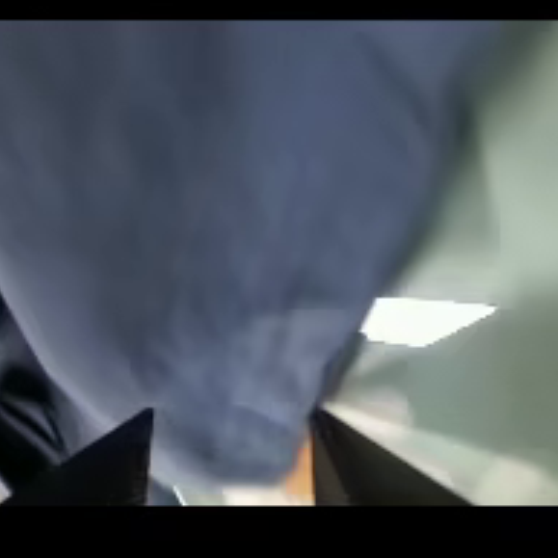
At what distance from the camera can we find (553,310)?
4.66 inches

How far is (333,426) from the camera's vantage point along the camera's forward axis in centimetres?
17.9

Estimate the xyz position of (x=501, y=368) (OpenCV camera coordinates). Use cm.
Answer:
(4.3, 1.8, 13.3)

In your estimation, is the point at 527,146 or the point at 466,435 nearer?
the point at 527,146

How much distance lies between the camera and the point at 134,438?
0.538ft

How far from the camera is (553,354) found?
12.3 centimetres

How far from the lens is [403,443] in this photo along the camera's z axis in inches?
6.66

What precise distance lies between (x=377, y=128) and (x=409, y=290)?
3.5cm

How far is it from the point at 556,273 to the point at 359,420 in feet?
0.25

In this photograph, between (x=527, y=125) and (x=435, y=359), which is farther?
(x=435, y=359)

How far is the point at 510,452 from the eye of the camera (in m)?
0.14

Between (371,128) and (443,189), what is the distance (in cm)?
1.7

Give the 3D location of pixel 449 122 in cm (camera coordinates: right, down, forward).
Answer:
(2.7, -2.5, 11.1)

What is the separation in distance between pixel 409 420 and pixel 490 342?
39mm

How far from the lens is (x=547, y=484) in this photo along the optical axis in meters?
0.14

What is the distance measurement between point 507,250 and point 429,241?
0.59 inches

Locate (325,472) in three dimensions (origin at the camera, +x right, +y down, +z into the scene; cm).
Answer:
(1.2, 5.2, 17.7)

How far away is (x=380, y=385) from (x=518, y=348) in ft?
0.14

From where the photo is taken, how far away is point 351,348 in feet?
0.53

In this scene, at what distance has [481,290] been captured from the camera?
4.96 inches

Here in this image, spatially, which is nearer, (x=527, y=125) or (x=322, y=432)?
(x=527, y=125)
